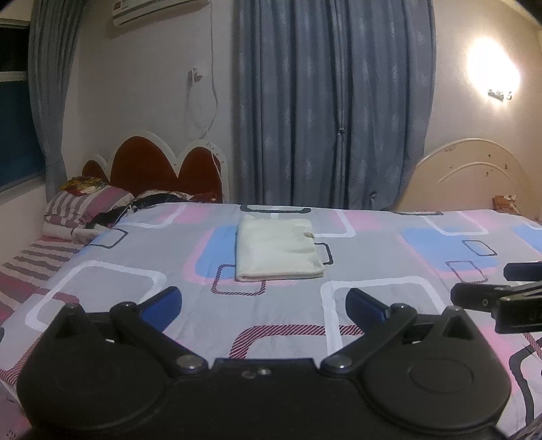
Estimate how far the surface at (120, 143) lies from the surface at (314, 310) in the physical scene. Tell me briefly.
Around 1.95 metres, point to point.
Can you tell how far the surface at (128, 200) is from the camera? Tell me briefly.
About 1.49 metres from the camera.
which is deeper the surface at (53, 212) or the surface at (120, 143)
Answer in a sentence.
The surface at (120, 143) is more distant.
Could you estimate how far the surface at (227, 21) is from the camera? Answer in a sentence.
The depth is 1.31 metres.
